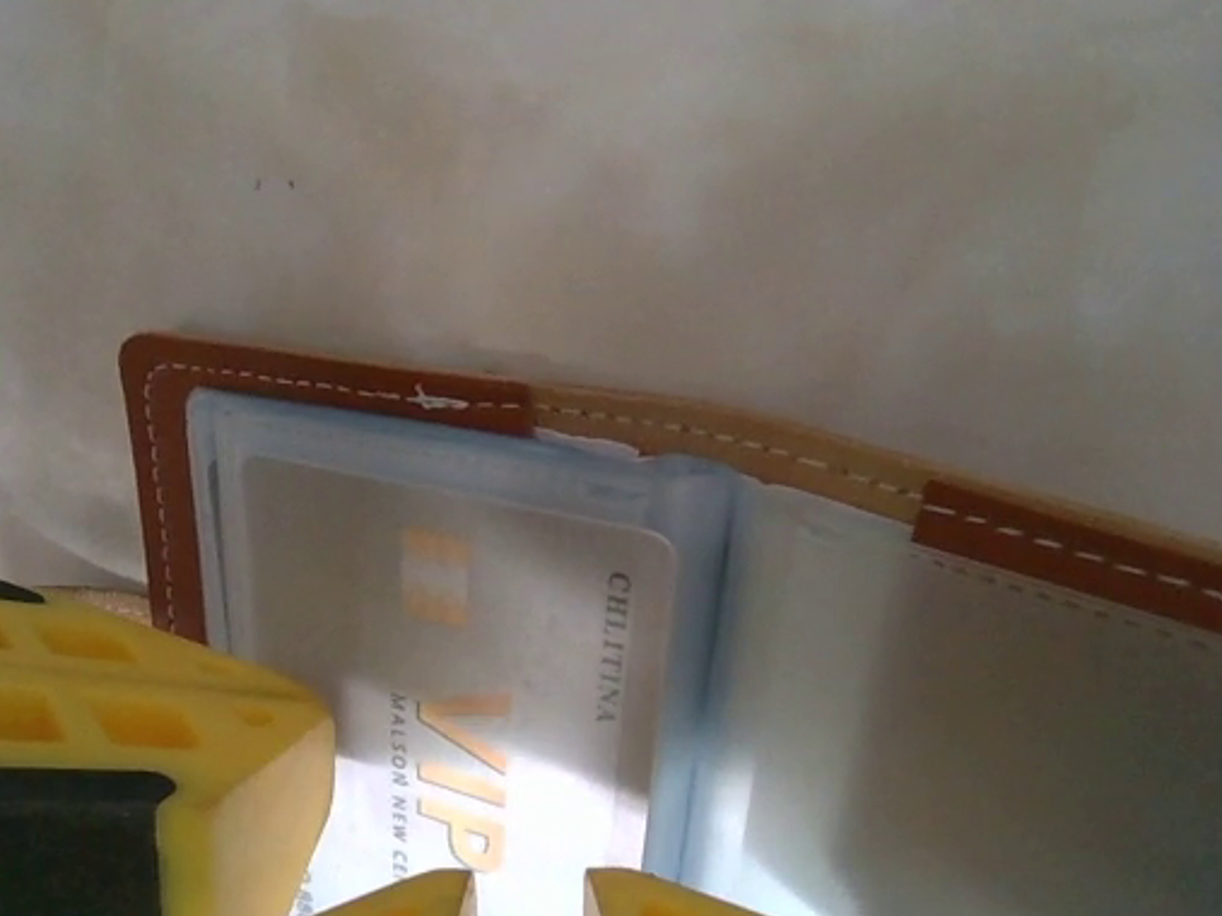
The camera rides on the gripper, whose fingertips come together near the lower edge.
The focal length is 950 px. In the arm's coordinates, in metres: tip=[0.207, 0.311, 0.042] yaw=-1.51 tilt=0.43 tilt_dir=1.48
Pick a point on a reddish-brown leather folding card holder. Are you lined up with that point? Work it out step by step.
Reddish-brown leather folding card holder: at (167, 485)
Spot straight below the gripper: (596, 806)
Gap right in the image ≈ -0.064 m
Gap up in the image ≈ 0.028 m
Image right, in the arm's axes = (cos(yaw), sin(yaw)) = (cos(-1.51), sin(-1.51)) = (0.061, -0.998)
Image up, in the arm's axes = (-sin(yaw), cos(yaw)) = (0.998, 0.061)
Move = gap right × image right + gap up × image up = -0.064 × (0.061, -0.998) + 0.028 × (0.998, 0.061) = (0.024, 0.066) m
Goal = tip + move = (0.207, 0.311) + (0.024, 0.066) = (0.231, 0.377) m
Distance to move = √(0.024² + 0.066²) = 0.070 m
Lined up (within 0.02 m)? 0.070 ≥ 0.02, so no
